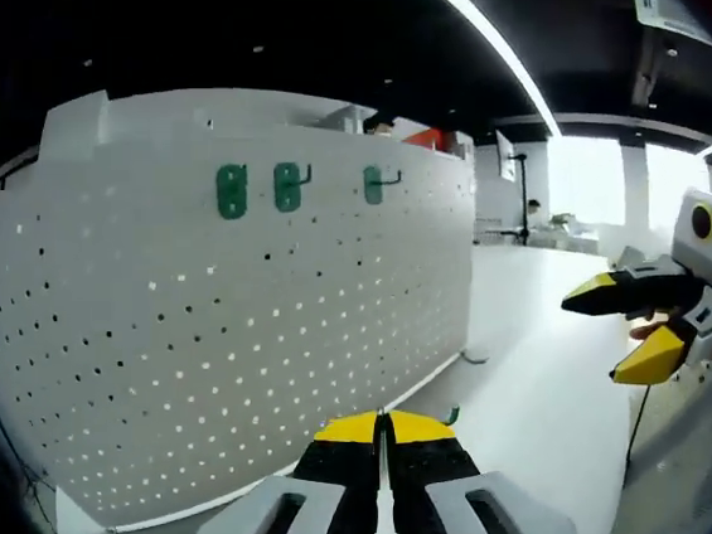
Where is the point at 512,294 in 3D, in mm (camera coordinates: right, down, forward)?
(518, 84, 780)

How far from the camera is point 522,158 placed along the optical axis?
1682 mm

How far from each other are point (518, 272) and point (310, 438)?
1.09 meters

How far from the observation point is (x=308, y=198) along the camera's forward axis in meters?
0.24

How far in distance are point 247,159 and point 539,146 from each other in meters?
5.79

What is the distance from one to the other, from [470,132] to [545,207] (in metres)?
2.02

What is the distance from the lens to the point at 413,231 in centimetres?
34.4

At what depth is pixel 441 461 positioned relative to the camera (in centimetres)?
5.7

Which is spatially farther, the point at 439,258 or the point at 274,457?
the point at 439,258

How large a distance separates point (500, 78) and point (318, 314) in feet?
12.99

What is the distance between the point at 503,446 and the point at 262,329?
1.061 ft

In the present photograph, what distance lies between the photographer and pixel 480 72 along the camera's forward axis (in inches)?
96.53

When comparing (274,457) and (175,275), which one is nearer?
(175,275)

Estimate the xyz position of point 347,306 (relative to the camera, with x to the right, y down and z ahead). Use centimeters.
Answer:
(-1.0, 4.3, 28.9)

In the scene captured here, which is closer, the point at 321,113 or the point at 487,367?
the point at 487,367

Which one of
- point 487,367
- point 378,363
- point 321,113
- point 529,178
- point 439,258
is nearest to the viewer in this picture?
point 378,363

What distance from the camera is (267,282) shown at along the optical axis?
8.95 inches

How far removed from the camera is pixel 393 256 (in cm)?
32.6

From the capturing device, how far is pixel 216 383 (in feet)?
0.66

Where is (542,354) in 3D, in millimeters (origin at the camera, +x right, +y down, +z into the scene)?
(378, 174, 428)

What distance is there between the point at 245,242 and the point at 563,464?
0.43 m

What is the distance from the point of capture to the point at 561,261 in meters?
1.17

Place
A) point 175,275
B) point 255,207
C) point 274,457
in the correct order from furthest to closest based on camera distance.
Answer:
point 274,457, point 255,207, point 175,275
